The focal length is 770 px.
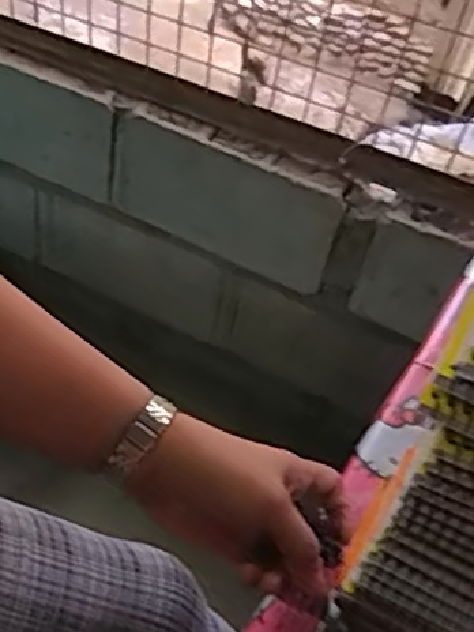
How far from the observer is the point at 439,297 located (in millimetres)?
1177

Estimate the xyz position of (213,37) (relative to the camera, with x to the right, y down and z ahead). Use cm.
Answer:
(-3.9, -41.1, 114.6)

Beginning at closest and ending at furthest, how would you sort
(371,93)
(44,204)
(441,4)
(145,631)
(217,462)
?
(217,462), (145,631), (441,4), (371,93), (44,204)

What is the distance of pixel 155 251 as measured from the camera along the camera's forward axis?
1.372 metres

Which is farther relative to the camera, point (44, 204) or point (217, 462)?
point (44, 204)

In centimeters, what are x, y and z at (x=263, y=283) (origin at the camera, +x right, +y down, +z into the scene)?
(4.1, -5.3, 131.7)

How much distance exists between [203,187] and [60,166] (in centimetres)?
28.8

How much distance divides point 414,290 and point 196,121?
0.427 metres

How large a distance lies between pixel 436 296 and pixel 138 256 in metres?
0.518

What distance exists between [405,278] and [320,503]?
2.457 feet

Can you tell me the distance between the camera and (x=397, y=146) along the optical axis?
1134mm

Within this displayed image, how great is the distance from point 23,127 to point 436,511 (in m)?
1.175

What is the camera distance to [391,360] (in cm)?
124.3

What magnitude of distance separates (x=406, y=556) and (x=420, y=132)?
2.751 ft

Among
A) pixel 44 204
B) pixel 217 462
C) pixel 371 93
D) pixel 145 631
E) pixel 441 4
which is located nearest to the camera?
pixel 217 462

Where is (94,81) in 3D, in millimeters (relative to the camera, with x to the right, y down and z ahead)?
(-239, -389, 1264)

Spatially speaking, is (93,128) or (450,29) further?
(93,128)

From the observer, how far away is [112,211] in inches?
54.32

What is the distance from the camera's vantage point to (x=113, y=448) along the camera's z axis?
1.370 ft

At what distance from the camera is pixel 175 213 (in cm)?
130.3

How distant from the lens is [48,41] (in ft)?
4.179

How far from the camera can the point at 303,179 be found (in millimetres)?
1175

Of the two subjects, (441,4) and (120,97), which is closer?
(441,4)
